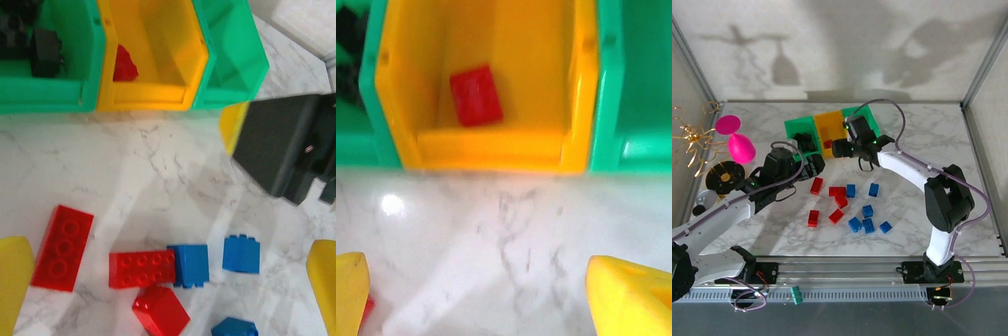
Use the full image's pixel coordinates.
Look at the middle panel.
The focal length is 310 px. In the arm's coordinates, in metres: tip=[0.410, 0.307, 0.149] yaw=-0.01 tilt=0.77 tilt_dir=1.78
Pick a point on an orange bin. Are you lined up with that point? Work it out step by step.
Orange bin: pixel (483, 146)
Where the gripper would land if lowered vertically: (516, 261)
Error right in the picture ≈ -0.013 m
Error up in the picture ≈ 0.069 m
Picture right, in the arm's axes = (cos(yaw), sin(yaw)) = (cos(-0.01), sin(-0.01)) = (1.000, -0.010)
Picture up, in the arm's axes = (-sin(yaw), cos(yaw)) = (0.010, 1.000)
Move = error right × picture right + error up × picture up = -0.013 × (1.000, -0.010) + 0.069 × (0.010, 1.000) = (-0.012, 0.069) m
New position = tip + move = (0.410, 0.307) + (-0.012, 0.069) = (0.398, 0.376) m
Length of the move = √((-0.012)² + 0.069²) = 0.070 m
Lined up (within 0.02 m)? 0.070 ≥ 0.02, so no
